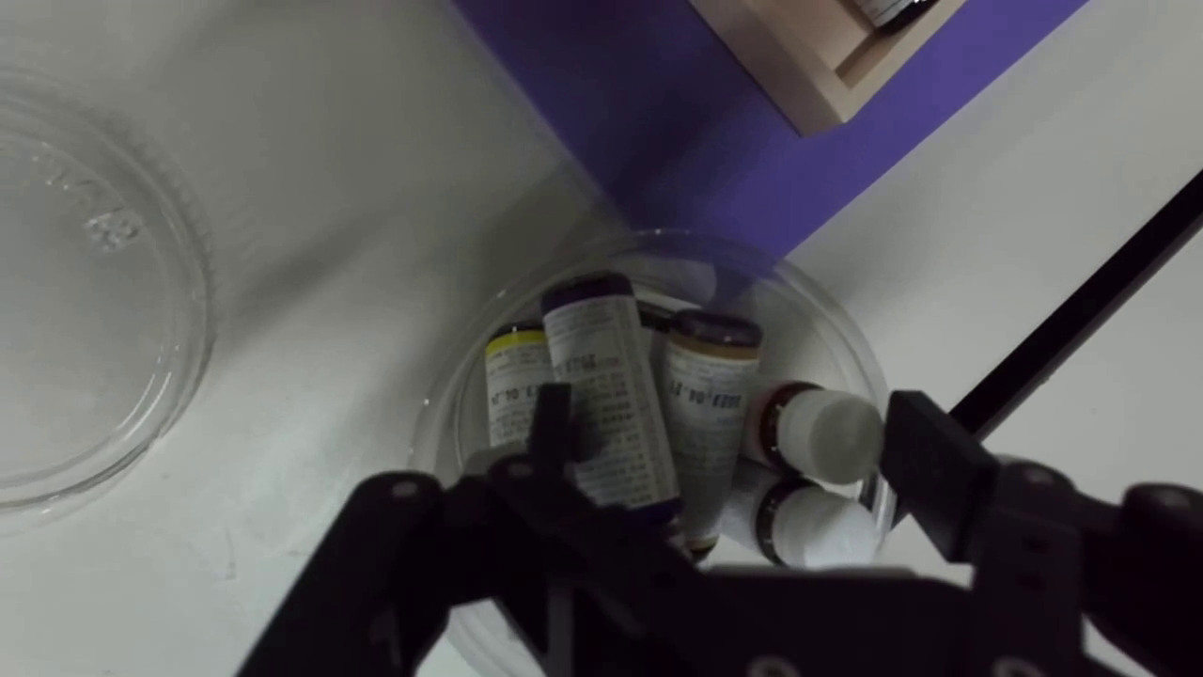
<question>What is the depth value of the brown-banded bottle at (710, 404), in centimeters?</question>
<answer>16.8</answer>
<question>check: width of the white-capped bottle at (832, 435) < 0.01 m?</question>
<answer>no</answer>
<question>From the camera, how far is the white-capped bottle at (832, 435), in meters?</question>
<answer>0.163</answer>
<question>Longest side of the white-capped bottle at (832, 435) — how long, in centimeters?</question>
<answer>3.3</answer>
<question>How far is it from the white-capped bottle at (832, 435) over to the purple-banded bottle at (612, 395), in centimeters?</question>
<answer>5.3</answer>
